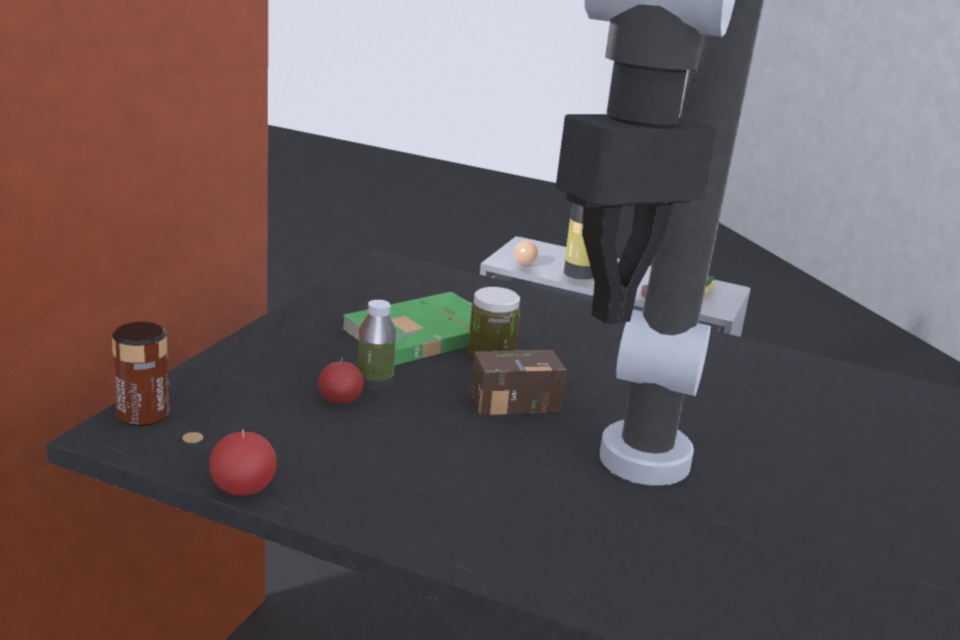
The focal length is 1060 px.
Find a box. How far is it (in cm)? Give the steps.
Position in the image: (517, 382)
Opposite edges: (471, 383), (564, 381)
Span in the image = sqrt((564 - 471)^2 + (383 - 381)^2) = 93 px
Real span ≈ 13.0 cm
Distance from the camera = focal length * real span / span in the image = 1060 * 13.0 / 93 = 148.2 cm
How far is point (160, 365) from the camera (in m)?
1.34
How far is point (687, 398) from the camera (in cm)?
156.8
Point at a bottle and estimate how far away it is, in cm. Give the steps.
Position in the image: (377, 347)
Opposite edges: (374, 389), (379, 300)
Span in the image = sqrt((379 - 374)^2 + (389 - 300)^2) = 89 px
Real span ≈ 13.0 cm
Distance from the camera = focal length * real span / span in the image = 1060 * 13.0 / 89 = 154.8 cm
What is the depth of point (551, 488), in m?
1.31
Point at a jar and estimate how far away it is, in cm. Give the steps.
Position in the image: (494, 320)
Opposite edges: (470, 321), (518, 325)
Span in the image = sqrt((518 - 470)^2 + (325 - 321)^2) = 48 px
Real span ≈ 7.2 cm
Distance from the camera = focal length * real span / span in the image = 1060 * 7.2 / 48 = 159.0 cm
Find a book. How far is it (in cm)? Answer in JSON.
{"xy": [423, 325], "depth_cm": 166.8}
